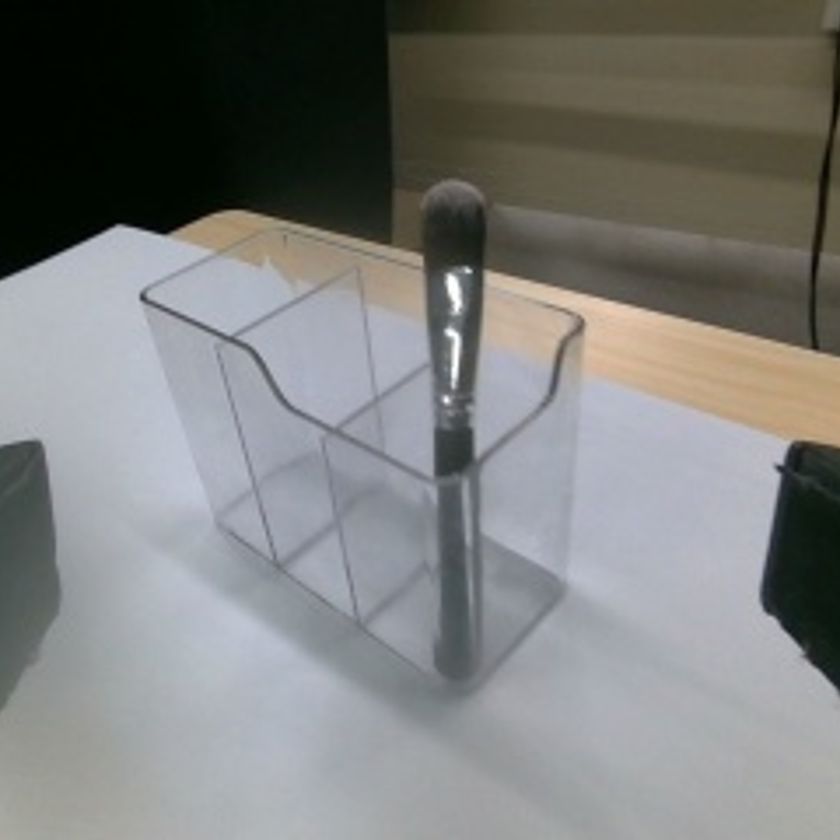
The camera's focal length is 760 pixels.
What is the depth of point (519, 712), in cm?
21.5
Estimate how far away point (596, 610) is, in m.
0.240
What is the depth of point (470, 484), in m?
0.177
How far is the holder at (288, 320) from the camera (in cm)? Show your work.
Physical size ≈ 13.2 cm
Edges: (173, 396), (569, 514)
Apparent size = sqrt((569 - 173)^2 + (514 - 396)^2) = 413 px
Distance from the camera = focal length * physical size / apparent size = 760 * 13.2 / 413 = 24.3 cm
